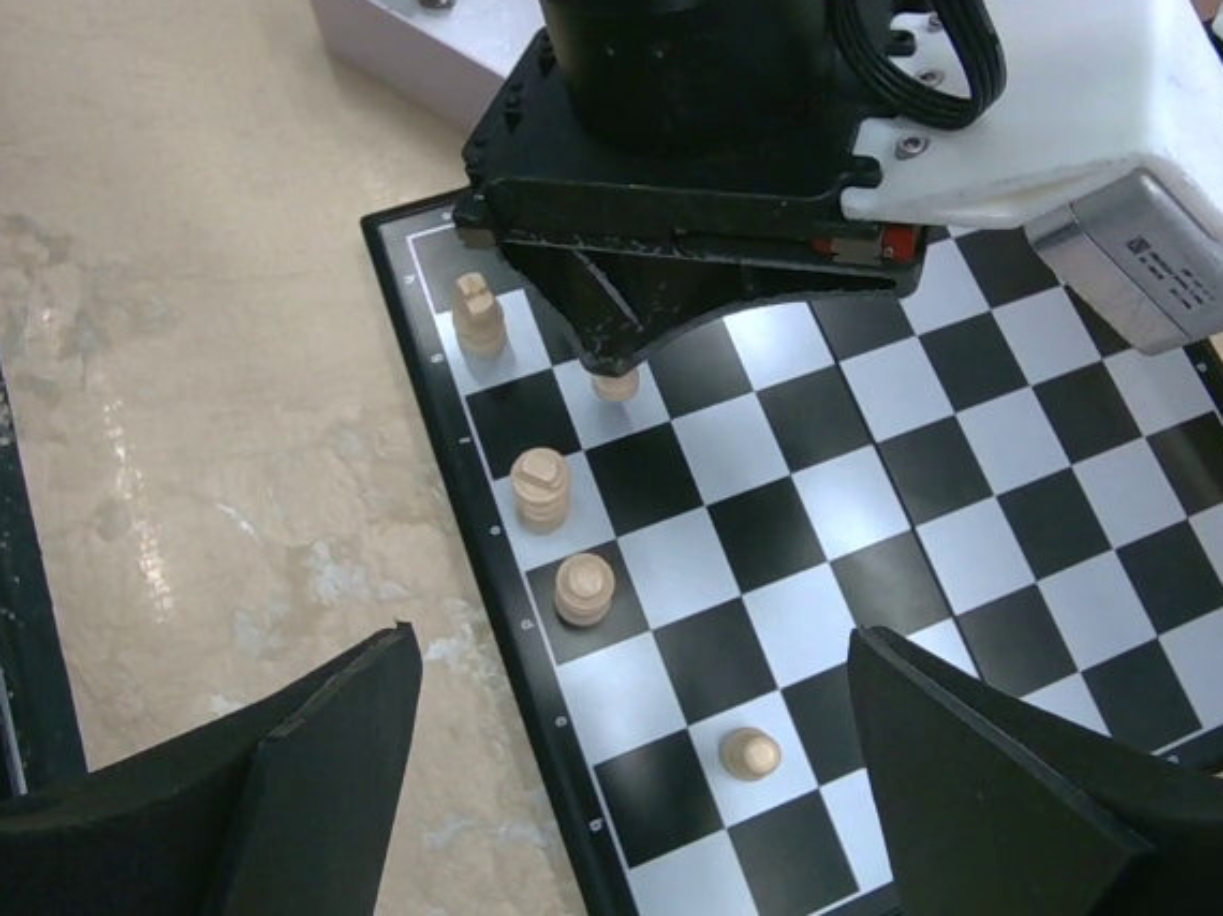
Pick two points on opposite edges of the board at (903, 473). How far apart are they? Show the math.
Real span ≈ 27.9 cm
Edges: (490, 611), (1219, 368)
Span in the image = √((1219 − 490)² + (611 − 368)²) = 768 px
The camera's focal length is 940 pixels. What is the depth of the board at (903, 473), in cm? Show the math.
Distance = focal length × real span / span in the image = 940 × 27.9 / 768 = 34.1 cm
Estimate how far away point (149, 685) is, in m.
0.295
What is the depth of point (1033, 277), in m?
0.352
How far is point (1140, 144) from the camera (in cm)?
14.4
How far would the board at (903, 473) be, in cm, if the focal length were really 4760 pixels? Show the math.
Distance = focal length × real span / span in the image = 4760 × 27.9 / 768 = 172.9 cm
